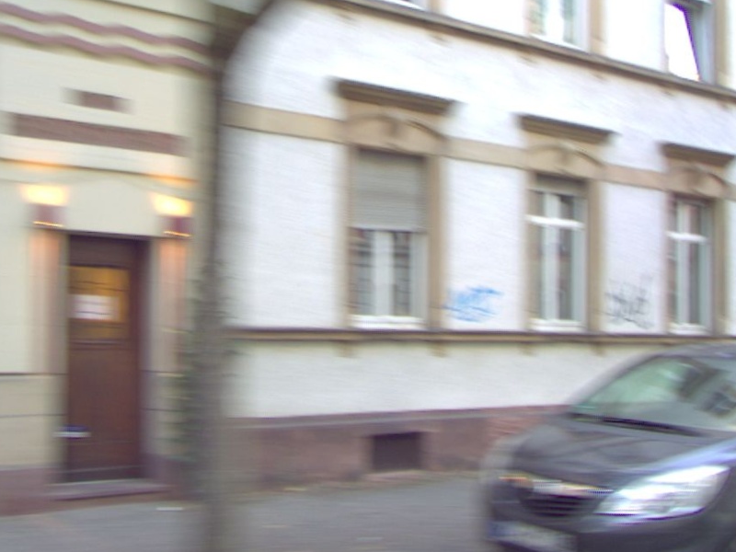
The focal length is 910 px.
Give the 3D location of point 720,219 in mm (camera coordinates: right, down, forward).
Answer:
(4997, -756, 13815)

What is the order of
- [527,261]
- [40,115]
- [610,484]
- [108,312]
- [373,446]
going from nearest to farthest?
[610,484], [40,115], [108,312], [373,446], [527,261]

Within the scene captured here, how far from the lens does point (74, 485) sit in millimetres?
7754

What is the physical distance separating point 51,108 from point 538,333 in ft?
20.7

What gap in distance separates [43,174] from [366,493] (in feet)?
13.5

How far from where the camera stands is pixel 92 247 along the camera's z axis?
823 cm

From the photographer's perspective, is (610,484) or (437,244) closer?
(610,484)

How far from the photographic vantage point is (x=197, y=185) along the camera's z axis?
14.2 feet

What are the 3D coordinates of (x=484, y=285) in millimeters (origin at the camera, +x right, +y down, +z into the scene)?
(1324, 117, 10805)

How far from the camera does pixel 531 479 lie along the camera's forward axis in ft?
18.1

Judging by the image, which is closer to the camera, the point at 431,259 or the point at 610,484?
the point at 610,484

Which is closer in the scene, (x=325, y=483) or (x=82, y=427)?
(x=82, y=427)

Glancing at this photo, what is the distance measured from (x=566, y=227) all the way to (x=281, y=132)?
451cm

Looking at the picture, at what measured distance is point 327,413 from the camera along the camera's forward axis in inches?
366

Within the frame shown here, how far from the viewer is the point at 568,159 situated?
11.9m

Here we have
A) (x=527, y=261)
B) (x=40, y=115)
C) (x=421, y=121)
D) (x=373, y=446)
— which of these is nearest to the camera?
(x=40, y=115)

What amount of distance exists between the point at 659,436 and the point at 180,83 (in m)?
3.41

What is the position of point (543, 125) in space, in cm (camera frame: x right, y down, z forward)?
(209, -174, 1151)

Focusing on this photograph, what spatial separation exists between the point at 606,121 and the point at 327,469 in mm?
6022

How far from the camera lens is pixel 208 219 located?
4.33 m

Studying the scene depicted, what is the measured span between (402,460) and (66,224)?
445 centimetres

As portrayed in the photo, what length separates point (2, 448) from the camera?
23.6 feet

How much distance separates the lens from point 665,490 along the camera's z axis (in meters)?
5.33
